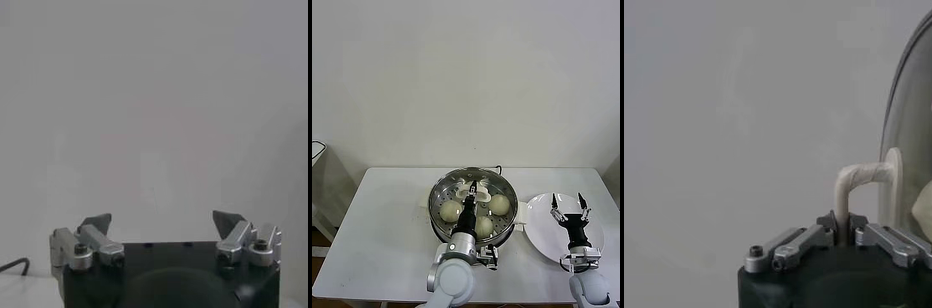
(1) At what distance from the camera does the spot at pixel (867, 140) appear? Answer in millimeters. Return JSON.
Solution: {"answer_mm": 523}
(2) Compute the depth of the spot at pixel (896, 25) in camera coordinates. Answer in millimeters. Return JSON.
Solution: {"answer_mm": 523}
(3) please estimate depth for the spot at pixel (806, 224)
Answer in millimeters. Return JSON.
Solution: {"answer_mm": 530}
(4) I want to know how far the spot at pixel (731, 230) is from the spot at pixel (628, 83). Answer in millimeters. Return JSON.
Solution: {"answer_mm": 346}
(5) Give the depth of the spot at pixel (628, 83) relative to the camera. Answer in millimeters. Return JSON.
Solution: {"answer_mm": 583}
